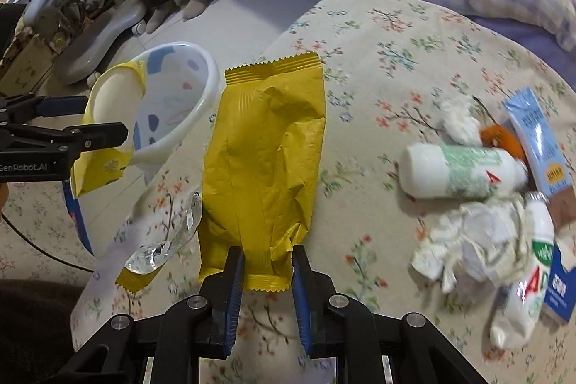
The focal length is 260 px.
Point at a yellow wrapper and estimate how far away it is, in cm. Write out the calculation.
Position in the image: (264, 149)
Endpoints: (205, 160), (317, 175)
Apparent size = sqrt((317 - 205)^2 + (175 - 160)^2) = 113 px
Real size ≈ 5.3 cm
Distance from the camera = focal length * real size / apparent size = 260 * 5.3 / 113 = 12.2 cm
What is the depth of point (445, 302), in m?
0.133
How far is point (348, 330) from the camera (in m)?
0.063
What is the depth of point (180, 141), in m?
0.246
